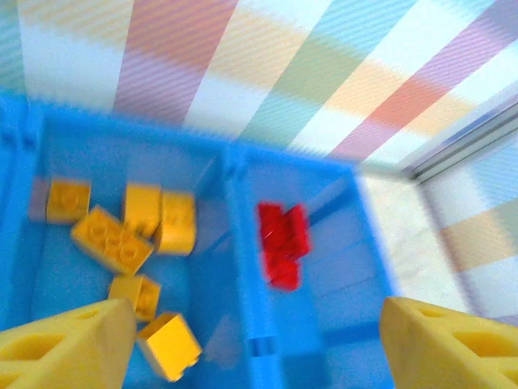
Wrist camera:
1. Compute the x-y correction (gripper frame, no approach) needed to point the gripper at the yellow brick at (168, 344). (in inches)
2.7 inches left / 5.7 inches down.
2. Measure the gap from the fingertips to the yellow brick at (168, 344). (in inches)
About 7.6 inches.
